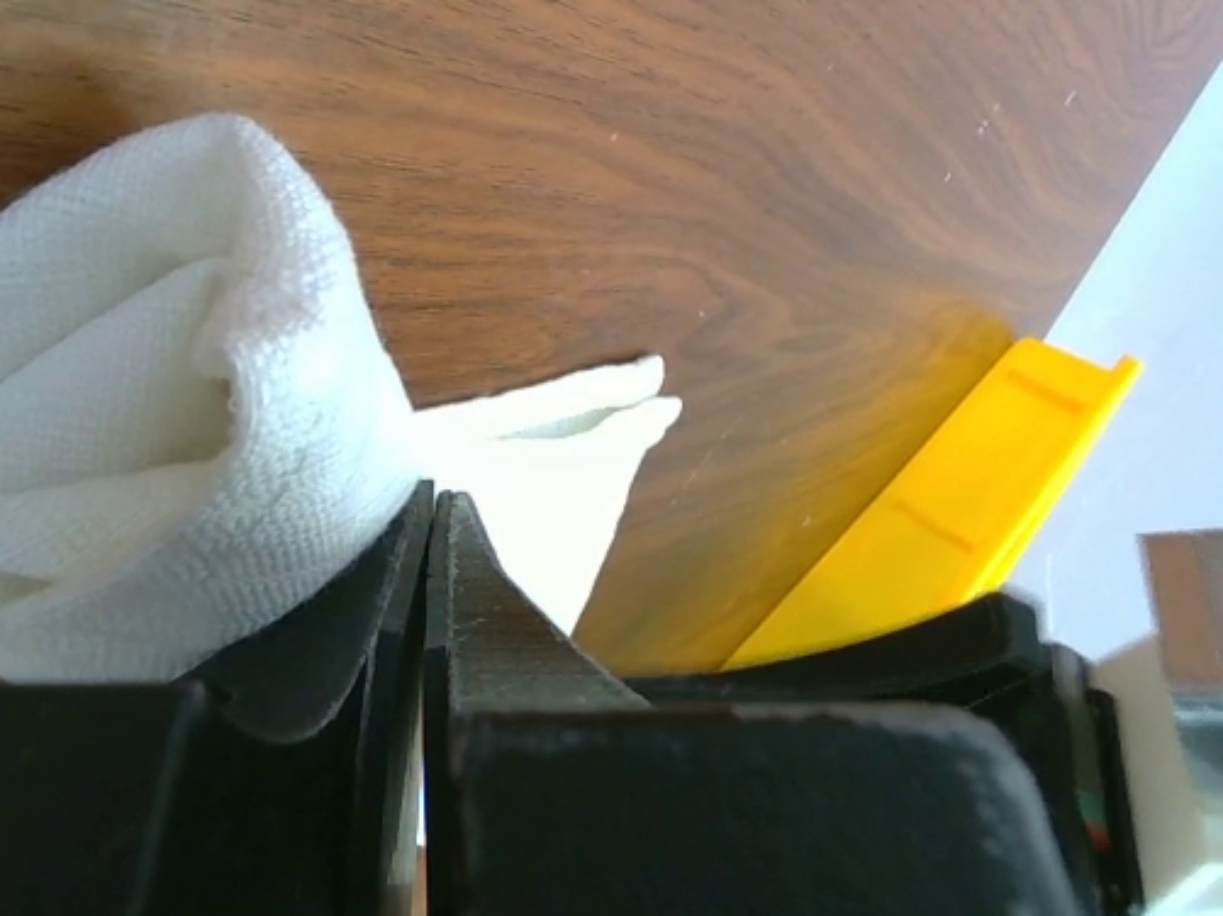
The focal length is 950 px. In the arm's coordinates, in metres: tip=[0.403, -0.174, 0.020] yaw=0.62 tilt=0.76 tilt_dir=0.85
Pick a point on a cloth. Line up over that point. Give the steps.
Cloth: at (130, 425)
Going straight down, the gripper lands at: (386, 465)
Error right in the picture ≈ -0.042 m
Error up in the picture ≈ 0.048 m
Picture right, in the arm's axes = (cos(yaw), sin(yaw)) = (cos(0.62), sin(0.62)) = (0.814, 0.581)
Picture up, in the arm's axes = (-sin(yaw), cos(yaw)) = (-0.581, 0.814)
Move = error right · picture right + error up · picture up = -0.042 · (0.814, 0.581) + 0.048 · (-0.581, 0.814) = (-0.062, 0.015) m
New position = tip + move = (0.403, -0.174) + (-0.062, 0.015) = (0.341, -0.159) m
Distance to move = √((-0.062)² + 0.015²) = 0.064 m
Lined up already (within 0.02 m)? 0.064 ≥ 0.02, so no
